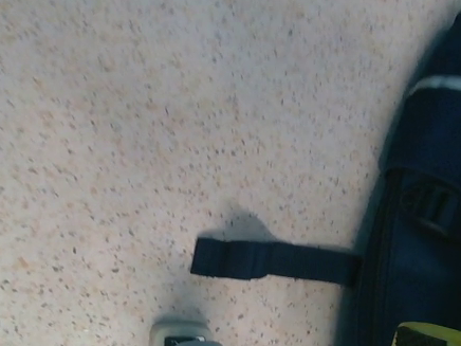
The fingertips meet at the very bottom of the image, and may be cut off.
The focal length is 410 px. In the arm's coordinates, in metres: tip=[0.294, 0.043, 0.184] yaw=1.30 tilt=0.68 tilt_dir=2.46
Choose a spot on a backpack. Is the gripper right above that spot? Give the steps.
Backpack: at (439, 265)
Going straight down, the gripper lands at: (103, 281)
Gap right in the image: about 0.221 m
Gap up in the image: about 0.011 m
Image right, in the arm's axes = (cos(yaw), sin(yaw)) = (cos(1.30), sin(1.30)) = (0.267, 0.964)
Image up, in the arm's axes = (-sin(yaw), cos(yaw)) = (-0.964, 0.267)
Move = gap right * image right + gap up * image up = 0.221 * (0.267, 0.964) + 0.011 * (-0.964, 0.267) = (0.048, 0.216) m
Target = tip + move = (0.294, 0.043) + (0.048, 0.216) = (0.342, 0.259) m
Length of the move = sqrt(0.048^2 + 0.216^2) = 0.221 m
Lined up (within 0.02 m)? 0.221 >= 0.02, so no
